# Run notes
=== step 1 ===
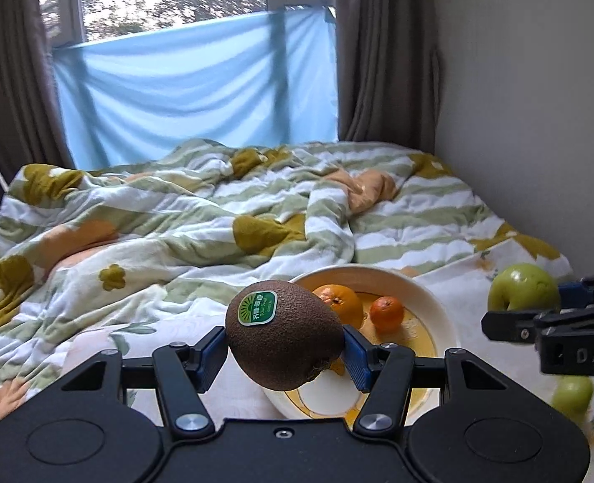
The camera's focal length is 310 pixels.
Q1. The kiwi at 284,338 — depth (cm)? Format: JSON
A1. {"answer_cm": 11.3}

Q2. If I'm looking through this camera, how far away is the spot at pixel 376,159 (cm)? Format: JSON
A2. {"answer_cm": 108.3}

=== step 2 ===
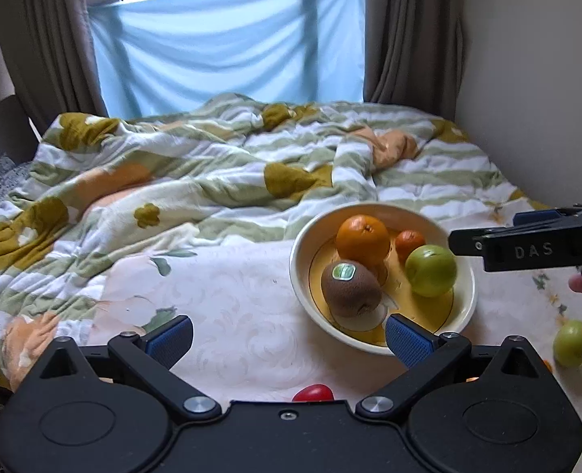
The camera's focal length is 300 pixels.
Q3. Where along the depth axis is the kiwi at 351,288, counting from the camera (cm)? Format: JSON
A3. {"answer_cm": 25.5}

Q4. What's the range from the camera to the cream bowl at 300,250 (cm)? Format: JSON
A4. {"answer_cm": 31.0}

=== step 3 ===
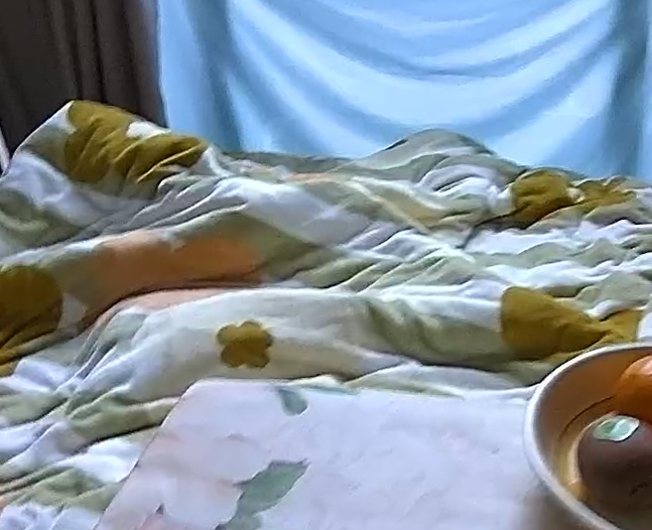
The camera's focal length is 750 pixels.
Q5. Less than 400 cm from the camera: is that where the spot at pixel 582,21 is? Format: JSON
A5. {"answer": true}

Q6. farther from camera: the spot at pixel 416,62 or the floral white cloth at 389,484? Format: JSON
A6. {"answer": "spot at pixel 416,62"}

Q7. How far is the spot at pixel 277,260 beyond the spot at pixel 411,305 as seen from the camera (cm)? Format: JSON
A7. {"answer_cm": 14.2}

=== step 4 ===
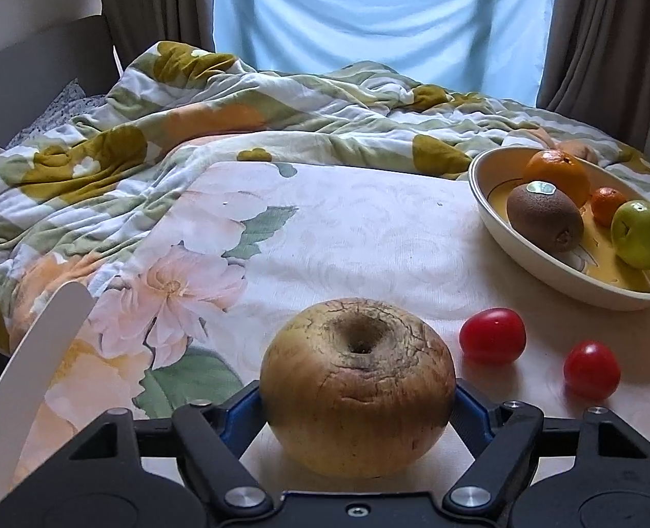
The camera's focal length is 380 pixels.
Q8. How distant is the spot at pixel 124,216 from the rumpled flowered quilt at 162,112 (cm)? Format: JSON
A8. {"answer_cm": 31.2}

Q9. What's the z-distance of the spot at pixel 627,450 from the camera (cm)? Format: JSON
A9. {"answer_cm": 6.1}

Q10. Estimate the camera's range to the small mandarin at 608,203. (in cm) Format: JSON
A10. {"answer_cm": 25.2}

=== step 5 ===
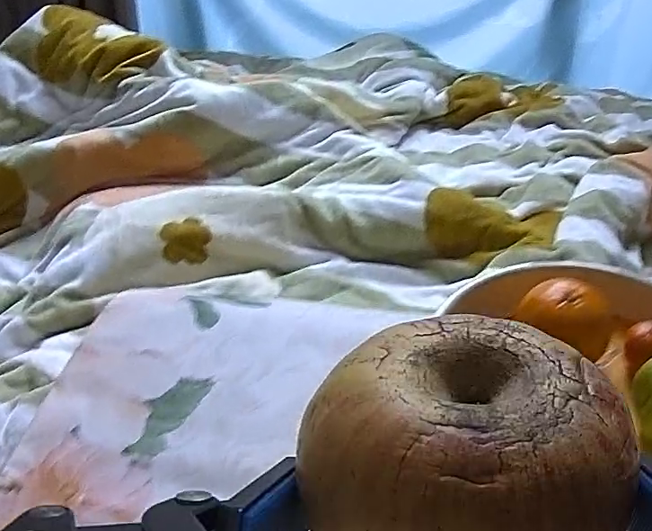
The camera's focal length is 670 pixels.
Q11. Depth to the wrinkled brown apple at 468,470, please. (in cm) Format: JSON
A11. {"answer_cm": 10.2}

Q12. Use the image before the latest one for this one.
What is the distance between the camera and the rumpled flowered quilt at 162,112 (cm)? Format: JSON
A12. {"answer_cm": 79.4}

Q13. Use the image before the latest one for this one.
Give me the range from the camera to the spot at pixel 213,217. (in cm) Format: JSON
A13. {"answer_cm": 28.3}

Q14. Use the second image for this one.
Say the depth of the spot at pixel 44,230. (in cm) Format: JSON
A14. {"answer_cm": 65.6}

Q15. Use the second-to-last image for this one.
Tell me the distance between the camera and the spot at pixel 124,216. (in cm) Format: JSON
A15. {"answer_cm": 63.4}

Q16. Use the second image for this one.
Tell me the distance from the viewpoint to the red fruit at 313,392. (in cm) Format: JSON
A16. {"answer_cm": 21.0}

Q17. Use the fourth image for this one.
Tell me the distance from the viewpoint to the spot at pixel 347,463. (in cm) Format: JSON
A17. {"answer_cm": 10.6}

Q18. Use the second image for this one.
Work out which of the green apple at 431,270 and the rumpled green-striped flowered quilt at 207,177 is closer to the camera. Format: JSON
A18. {"answer": "green apple"}

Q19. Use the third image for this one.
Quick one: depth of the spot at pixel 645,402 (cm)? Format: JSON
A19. {"answer_cm": 38.3}

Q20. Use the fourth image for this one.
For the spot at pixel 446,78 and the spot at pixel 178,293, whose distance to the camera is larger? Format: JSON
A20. {"answer": "spot at pixel 446,78"}

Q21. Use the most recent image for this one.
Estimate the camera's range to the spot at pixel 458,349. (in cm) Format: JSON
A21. {"answer_cm": 12.5}

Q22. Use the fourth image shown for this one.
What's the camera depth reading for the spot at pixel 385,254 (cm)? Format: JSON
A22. {"answer_cm": 24.4}

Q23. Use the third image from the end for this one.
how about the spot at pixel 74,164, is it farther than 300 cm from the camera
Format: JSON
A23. {"answer": false}

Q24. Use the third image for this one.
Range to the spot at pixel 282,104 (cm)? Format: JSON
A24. {"answer_cm": 168.4}

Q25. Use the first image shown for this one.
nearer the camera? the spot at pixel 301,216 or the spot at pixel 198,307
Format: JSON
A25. {"answer": "spot at pixel 198,307"}

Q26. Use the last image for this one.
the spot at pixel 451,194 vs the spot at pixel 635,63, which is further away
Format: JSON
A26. {"answer": "spot at pixel 635,63"}

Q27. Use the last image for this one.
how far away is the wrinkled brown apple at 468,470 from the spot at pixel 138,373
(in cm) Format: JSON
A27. {"answer_cm": 33.4}

